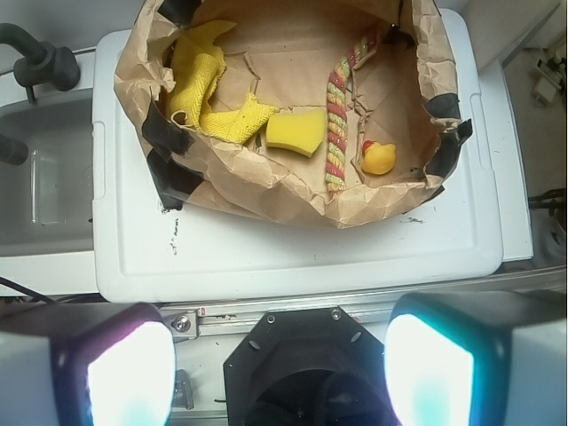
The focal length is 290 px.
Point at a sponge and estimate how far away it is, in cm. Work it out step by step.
Position in the image: (298, 132)
Edge pixels: (266, 133), (324, 133)
Size in pixels = 324 - 266 = 58 px
Real size: about 6.0 cm
Depth = focal length * real size / size in pixels = 290 * 6.0 / 58 = 30.0 cm
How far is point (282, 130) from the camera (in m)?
0.30
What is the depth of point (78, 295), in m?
0.34
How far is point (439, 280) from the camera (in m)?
0.32
